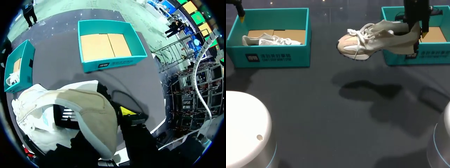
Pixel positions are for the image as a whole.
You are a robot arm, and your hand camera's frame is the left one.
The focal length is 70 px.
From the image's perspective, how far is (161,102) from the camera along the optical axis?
0.578 metres

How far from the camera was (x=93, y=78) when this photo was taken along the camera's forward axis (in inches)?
16.33

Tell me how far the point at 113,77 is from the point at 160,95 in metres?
0.480

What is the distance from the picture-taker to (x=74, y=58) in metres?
0.394

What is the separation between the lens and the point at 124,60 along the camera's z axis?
1.246 feet

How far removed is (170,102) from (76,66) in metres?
2.637

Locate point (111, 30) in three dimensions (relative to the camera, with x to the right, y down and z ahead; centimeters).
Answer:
(-1.6, -37.9, 47.2)

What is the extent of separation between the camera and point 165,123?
1605 millimetres

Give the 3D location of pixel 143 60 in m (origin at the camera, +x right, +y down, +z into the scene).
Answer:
(0.252, -0.167, 0.573)

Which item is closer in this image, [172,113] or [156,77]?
[156,77]

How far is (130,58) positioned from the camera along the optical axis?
0.380m

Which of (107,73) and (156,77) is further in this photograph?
(156,77)

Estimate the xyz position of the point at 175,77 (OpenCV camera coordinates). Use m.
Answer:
(2.337, -0.103, 2.100)

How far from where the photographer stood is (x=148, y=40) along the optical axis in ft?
6.245

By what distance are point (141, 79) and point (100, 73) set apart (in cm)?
30.2

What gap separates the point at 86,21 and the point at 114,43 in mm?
260

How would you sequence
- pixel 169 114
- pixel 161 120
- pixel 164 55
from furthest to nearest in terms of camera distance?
pixel 164 55
pixel 169 114
pixel 161 120

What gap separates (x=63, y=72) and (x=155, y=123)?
2.715 feet

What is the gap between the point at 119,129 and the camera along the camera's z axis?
40.5cm

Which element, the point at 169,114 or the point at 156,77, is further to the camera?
the point at 169,114

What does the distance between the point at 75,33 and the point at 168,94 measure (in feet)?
8.271

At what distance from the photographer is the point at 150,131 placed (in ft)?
1.605

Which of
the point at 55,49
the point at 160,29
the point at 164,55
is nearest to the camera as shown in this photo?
the point at 55,49
